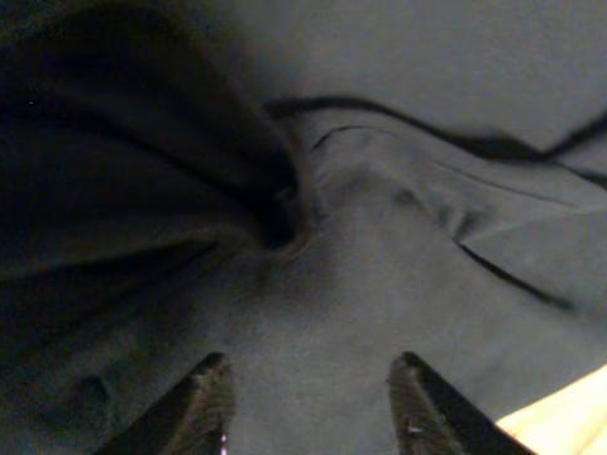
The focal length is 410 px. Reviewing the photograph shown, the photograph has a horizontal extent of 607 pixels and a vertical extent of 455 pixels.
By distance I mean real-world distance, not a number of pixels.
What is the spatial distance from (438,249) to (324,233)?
54 millimetres

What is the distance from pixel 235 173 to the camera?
14.8 cm

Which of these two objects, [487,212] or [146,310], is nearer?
[146,310]

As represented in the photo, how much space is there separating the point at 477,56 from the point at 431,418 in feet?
0.548

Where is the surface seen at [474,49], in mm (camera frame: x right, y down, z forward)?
(76, -79, 180)

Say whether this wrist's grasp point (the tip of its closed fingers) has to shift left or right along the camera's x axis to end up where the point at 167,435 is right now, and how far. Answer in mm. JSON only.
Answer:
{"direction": "left", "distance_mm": 21}

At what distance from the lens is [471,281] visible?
184 mm

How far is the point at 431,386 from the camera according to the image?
0.073 m

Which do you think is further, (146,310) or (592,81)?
(592,81)

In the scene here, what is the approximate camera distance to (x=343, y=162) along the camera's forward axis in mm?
163

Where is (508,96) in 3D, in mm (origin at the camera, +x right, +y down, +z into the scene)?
(95, -61, 187)

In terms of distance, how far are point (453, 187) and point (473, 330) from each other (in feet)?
0.216

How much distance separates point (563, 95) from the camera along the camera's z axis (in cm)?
19.7

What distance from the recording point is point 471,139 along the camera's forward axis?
18.1 cm

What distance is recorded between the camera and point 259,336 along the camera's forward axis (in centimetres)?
15.5

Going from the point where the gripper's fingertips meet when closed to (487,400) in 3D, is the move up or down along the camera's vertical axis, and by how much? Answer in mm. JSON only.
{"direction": "down", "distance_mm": 47}

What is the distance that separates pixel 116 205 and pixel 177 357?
0.055 metres

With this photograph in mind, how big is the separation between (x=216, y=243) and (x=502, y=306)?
135mm

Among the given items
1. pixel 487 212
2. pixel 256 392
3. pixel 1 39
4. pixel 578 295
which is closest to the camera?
pixel 1 39

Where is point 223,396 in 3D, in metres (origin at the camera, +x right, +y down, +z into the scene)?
(-0.018, 0.037, 0.090)

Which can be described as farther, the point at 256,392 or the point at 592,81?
the point at 592,81

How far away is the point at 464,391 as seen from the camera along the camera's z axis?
185mm

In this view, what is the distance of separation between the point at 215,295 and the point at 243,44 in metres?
0.091

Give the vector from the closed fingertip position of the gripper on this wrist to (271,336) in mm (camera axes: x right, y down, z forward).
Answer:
(-13, 8, 61)

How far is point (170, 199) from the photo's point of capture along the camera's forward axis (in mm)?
139

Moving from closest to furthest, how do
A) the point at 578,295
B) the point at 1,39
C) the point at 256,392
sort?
the point at 1,39
the point at 256,392
the point at 578,295

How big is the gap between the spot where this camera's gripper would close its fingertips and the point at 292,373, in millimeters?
68
